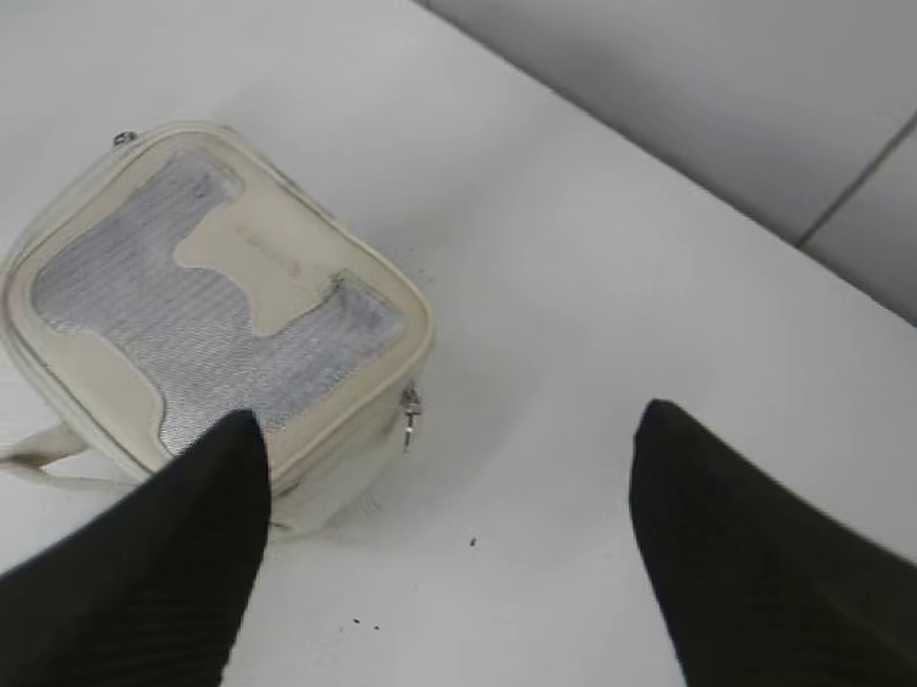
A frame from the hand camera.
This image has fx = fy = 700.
### i need the depth for the bag at (x=217, y=286)
1: 817 millimetres
2: 324 millimetres
3: 515 millimetres
2

### How much lateral travel brings the tool tip in line with the bag at (x=217, y=286)?
1: 106 millimetres left
2: 106 millimetres right
1

